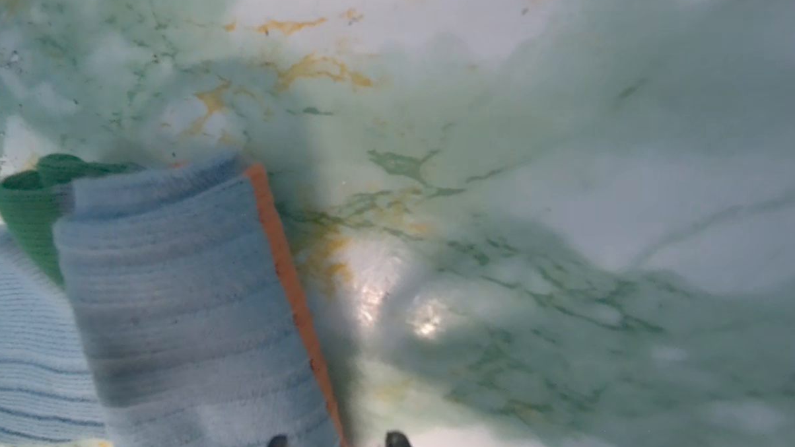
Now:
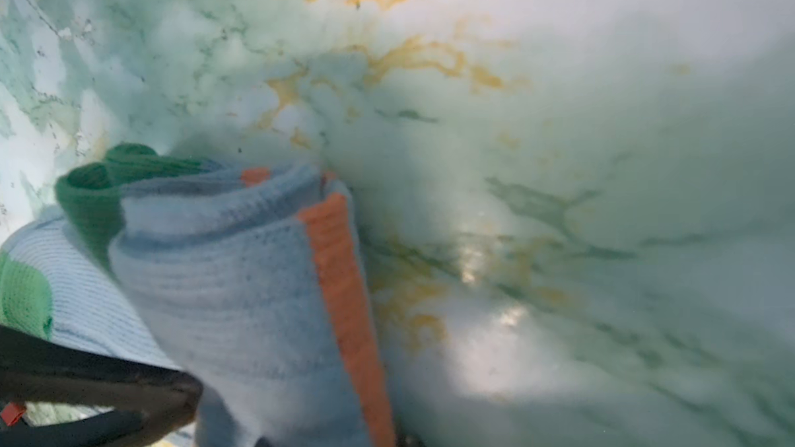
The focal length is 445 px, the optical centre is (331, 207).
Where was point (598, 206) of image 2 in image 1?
[438, 160]
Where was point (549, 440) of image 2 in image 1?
[429, 337]
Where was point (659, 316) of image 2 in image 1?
[482, 228]
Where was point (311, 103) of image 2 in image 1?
[234, 109]
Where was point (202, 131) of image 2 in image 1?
[136, 142]
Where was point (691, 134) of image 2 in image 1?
[483, 106]
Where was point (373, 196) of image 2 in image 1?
[289, 176]
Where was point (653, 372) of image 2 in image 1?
[484, 268]
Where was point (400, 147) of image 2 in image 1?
[306, 136]
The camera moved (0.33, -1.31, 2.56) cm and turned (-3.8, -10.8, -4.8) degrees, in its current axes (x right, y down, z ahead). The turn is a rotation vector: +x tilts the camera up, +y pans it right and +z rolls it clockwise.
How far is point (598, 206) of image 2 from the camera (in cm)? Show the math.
In image 1: (438, 160)
Lens distortion: small
Without the rotation = (438, 160) rotated by (3.8, 10.8, 4.8) degrees = (539, 139)
Shift in y = 139 - 206 = -67 px
Pixels from centre = 139 - 207 = -68 px
Depth = (focal length × move down - pixels from centre × move ahead) / shift = (445 × (-1.31) - (-68) × 2.56) / (-67) = (-582.95 - (-174.08)) / (-67) = -408.87 / (-67) = 6.1 cm
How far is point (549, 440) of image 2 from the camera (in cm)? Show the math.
In image 1: (429, 337)
Lens distortion: small, but non-square pixels can throw off triangulation
Estimated depth ≈ 7.8 cm
